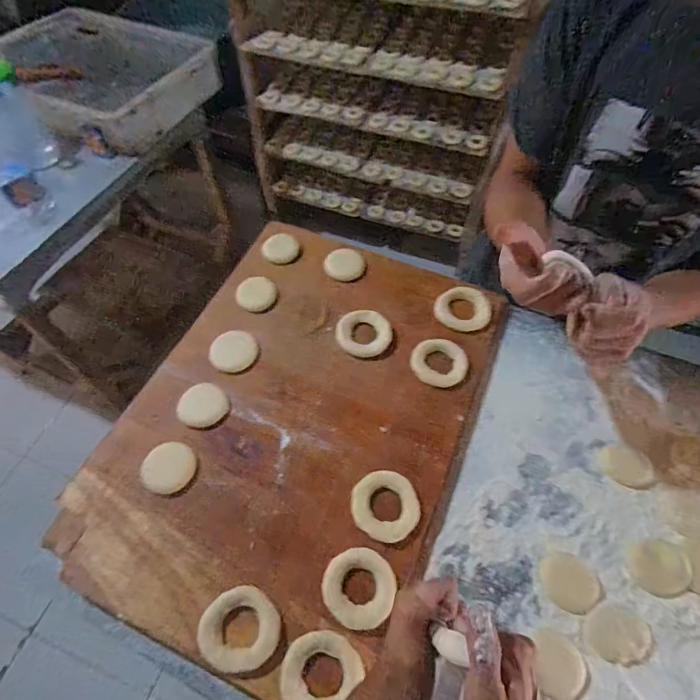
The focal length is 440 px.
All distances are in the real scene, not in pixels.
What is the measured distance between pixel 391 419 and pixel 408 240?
141.9 cm

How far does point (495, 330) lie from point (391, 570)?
0.37 m

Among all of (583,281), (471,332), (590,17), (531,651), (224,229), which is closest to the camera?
(531,651)

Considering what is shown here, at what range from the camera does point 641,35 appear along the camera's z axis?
0.47 m

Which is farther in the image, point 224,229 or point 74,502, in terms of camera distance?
point 224,229

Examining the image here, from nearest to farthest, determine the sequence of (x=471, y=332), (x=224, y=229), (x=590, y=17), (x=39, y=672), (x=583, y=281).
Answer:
(x=583, y=281) < (x=590, y=17) < (x=471, y=332) < (x=39, y=672) < (x=224, y=229)

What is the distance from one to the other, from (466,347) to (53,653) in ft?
4.95

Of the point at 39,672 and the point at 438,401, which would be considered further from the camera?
the point at 39,672

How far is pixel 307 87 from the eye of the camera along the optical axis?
1637 mm

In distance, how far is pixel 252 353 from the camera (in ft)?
2.09

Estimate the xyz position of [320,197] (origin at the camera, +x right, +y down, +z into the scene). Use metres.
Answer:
(-0.133, -0.681, 1.960)

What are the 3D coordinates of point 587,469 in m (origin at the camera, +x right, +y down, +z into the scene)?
(0.310, 0.156, 0.571)

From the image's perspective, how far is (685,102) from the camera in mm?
490

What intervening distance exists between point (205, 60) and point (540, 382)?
1.51 m

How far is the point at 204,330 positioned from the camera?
660mm

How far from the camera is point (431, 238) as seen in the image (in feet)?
5.98

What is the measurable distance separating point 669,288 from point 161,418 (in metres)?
0.73

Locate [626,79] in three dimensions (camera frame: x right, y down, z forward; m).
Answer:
(0.314, -0.308, 0.498)

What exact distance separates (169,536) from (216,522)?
5.5 cm

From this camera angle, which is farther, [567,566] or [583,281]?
[567,566]

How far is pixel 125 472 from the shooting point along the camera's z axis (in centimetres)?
55.1

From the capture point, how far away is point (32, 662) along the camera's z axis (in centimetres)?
125.1

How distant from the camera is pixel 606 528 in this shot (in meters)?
0.53
